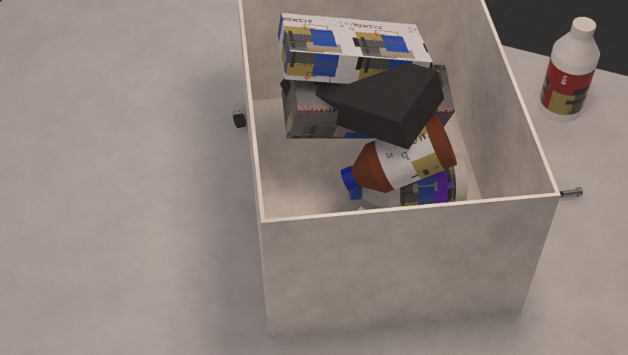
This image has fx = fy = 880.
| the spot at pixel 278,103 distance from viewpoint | 50.3 in. |
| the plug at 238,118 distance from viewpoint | 49.2 in. |
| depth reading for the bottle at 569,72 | 46.8 in. |
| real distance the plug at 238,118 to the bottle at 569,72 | 18.0 in. |
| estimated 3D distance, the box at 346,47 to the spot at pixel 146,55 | 17.0 in. |
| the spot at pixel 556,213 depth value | 45.3 in. |
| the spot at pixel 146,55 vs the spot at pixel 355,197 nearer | The spot at pixel 355,197. |
